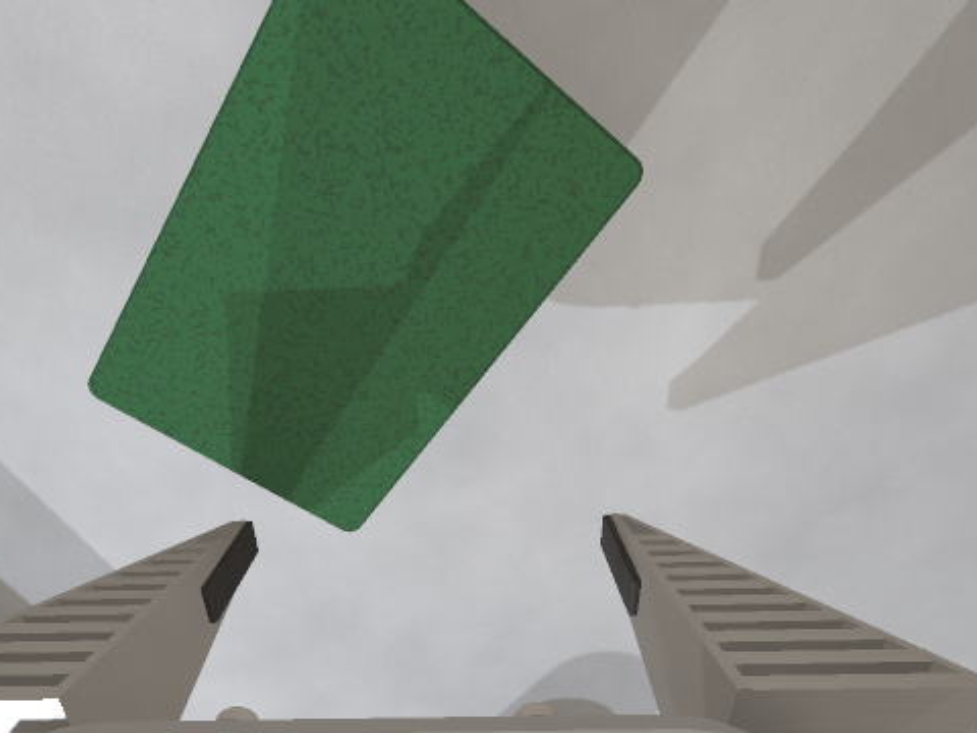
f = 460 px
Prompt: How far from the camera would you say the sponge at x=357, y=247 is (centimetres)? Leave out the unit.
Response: 8.6

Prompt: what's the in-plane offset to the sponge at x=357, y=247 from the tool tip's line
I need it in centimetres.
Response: 1.2 left, 6.6 up

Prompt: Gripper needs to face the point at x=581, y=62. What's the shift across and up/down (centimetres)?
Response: 3.3 right, 10.2 up

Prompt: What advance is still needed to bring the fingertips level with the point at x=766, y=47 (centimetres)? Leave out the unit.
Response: 2.4

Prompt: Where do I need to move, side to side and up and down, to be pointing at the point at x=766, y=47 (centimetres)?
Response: 7.2 right, 10.5 up

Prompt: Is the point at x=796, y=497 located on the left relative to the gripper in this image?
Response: no

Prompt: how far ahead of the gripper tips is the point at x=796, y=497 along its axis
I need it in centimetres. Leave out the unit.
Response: 2.9

